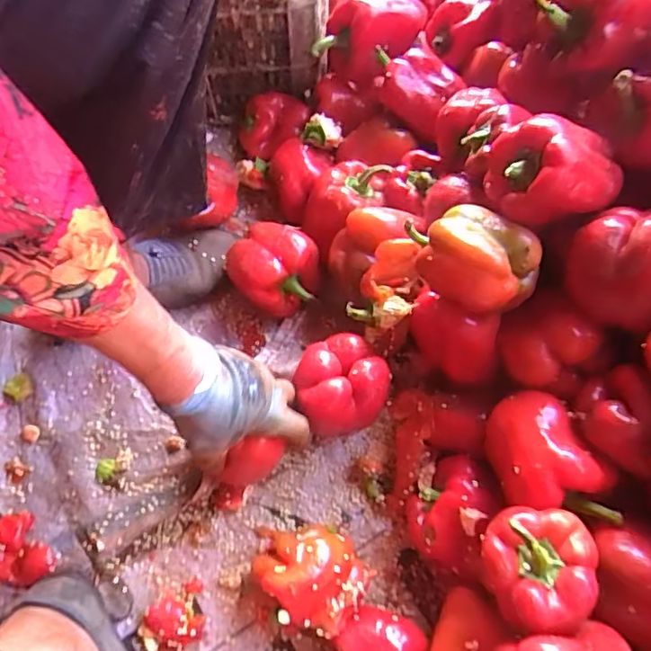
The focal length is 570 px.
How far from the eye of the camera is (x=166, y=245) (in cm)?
66.1

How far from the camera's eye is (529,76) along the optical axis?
0.557 metres

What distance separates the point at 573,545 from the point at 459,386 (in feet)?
0.660

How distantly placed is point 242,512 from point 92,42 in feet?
1.461

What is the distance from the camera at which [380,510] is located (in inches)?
23.42

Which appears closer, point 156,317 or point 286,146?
point 156,317

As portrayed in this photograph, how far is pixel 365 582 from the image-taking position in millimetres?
516

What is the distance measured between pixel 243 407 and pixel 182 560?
8.25 inches

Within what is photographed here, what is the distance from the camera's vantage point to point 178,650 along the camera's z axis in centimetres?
53.4

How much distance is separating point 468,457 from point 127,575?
0.357 meters

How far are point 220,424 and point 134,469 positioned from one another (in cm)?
20.3

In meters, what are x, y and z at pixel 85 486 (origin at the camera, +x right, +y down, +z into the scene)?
(-0.250, 0.168, 0.590)

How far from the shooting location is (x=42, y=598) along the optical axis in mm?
506

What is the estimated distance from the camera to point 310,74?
2.375ft

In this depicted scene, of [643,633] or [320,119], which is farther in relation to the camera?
[320,119]

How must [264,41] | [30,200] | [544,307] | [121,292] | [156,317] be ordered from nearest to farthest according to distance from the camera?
[30,200], [121,292], [156,317], [544,307], [264,41]

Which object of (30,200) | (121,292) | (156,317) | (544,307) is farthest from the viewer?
(544,307)

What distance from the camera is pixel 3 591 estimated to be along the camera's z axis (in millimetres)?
562

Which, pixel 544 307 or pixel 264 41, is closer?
pixel 544 307

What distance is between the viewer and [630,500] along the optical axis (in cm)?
45.0

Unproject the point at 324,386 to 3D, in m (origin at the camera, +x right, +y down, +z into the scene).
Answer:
(-0.001, 0.057, 0.533)

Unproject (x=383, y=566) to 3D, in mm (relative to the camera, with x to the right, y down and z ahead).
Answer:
(59, 246, 575)

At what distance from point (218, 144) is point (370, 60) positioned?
0.233m
